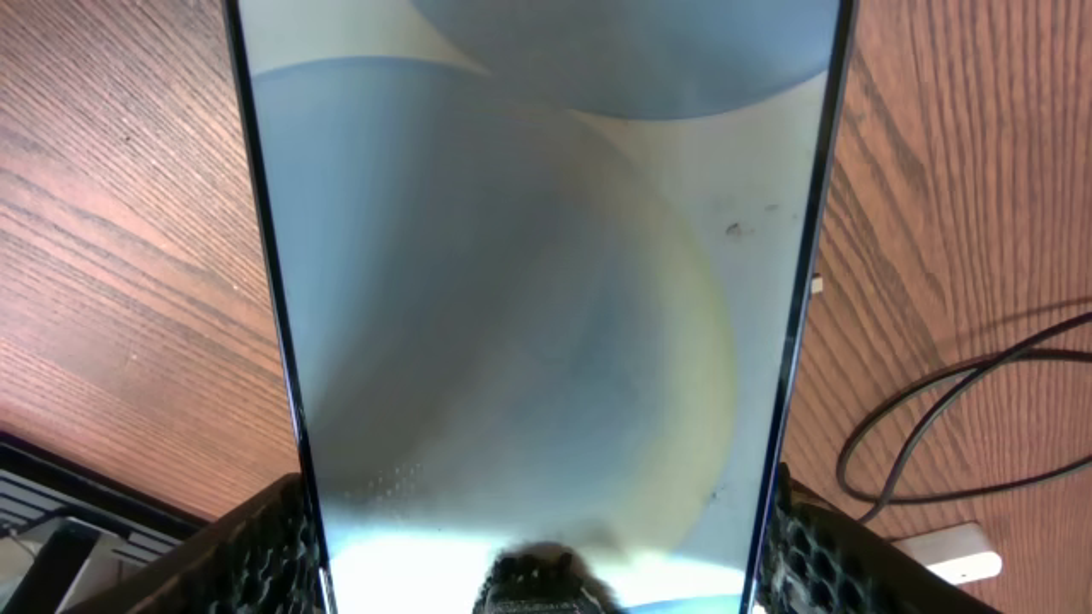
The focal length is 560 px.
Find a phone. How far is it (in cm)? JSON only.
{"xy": [540, 164], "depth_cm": 6.5}
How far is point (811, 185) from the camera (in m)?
0.064
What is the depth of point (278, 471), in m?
0.358
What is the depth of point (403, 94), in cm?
6.2
